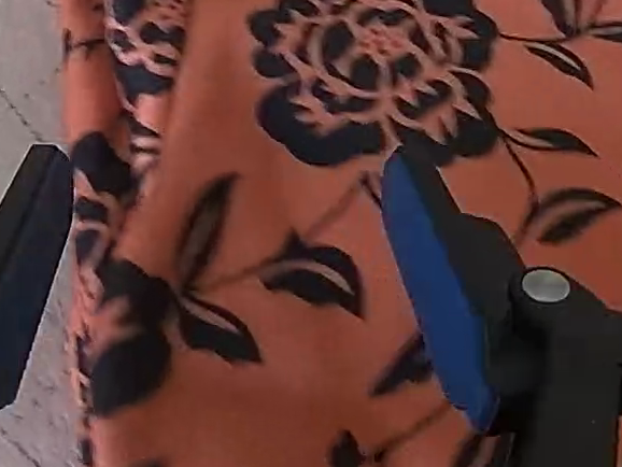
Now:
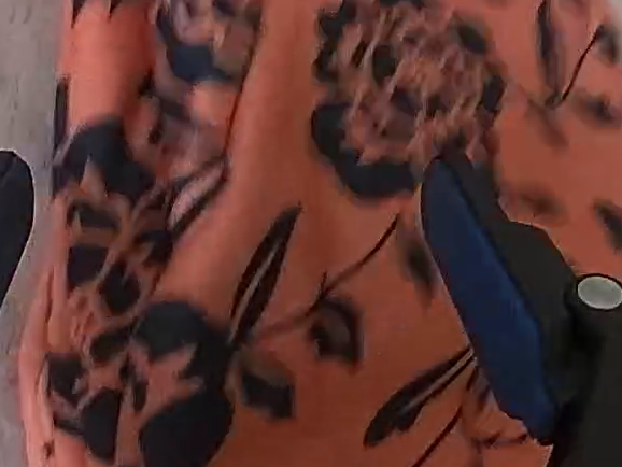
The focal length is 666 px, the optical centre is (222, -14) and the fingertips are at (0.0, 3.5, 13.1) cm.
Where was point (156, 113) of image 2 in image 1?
[129, 126]
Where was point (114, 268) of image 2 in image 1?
[106, 250]
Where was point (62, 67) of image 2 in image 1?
[70, 109]
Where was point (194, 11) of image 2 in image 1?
[126, 44]
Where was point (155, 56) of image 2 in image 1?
[116, 83]
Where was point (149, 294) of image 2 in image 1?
[109, 263]
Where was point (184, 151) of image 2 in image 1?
[139, 150]
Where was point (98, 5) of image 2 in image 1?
[76, 56]
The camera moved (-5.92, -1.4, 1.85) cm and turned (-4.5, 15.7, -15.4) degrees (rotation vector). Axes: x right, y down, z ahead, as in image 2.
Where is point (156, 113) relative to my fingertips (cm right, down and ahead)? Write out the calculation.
In image 1: (129, 126)
Lens distortion: small
With the camera's turn undone = (129, 126) rotated by (4.5, -15.7, 15.4) degrees = (-96, 25)
Parallax in x = -96 − 156 = -252 px
Pixels from centre = -96 − 222 = -318 px
Depth = (focal length × move right − pixels from centre × move ahead) ÷ parallax = (666 × (-5.92) − (-318) × 1.85) ÷ (-252) = (-3942.72 − (-588.3)) ÷ (-252) = -3354.42 ÷ (-252) = 13.3 cm
Right of the camera = (x − centre x) × depth ÷ focal length = (156 − 222) × 13.3 ÷ 666 = -1.3 cm
Down from the camera = (y − centre y) × depth ÷ focal length = (113 − (-14)) × 13.3 ÷ 666 = 2.5 cm
Offset = (right, down, depth) − fingertips = (-1.3, 2.5, 13.3) − (0.0, 3.5, 13.1) = (-1.3, -1.0, 0.2) cm
Would the fingertips close on that exact spot? yes
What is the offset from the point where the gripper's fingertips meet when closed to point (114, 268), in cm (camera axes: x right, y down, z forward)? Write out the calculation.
In image 1: (106, 250)
Lens distortion: large, but it mostly cancels out here
With the camera's turn undone = (106, 250) rotated by (4.5, -15.7, 15.4) degrees = (-156, 147)
Parallax in x = -156 − 114 = -270 px
Pixels from centre = -156 − 222 = -378 px
Depth = (focal length × move right − pixels from centre × move ahead) ÷ parallax = (666 × (-5.92) − (-378) × 1.85) ÷ (-270) = (-3942.72 − (-699.3)) ÷ (-270) = -3243.42 ÷ (-270) = 12.0 cm
Right of the camera ≈ -2.1 cm
Down from the camera ≈ 5.5 cm
Offset = (right, down, depth) − fingertips = (-2.1, 5.5, 12.0) − (0.0, 3.5, 13.1) = (-2.1, 2.0, -1.1) cm
Would the fingertips close on that exact spot? maybe
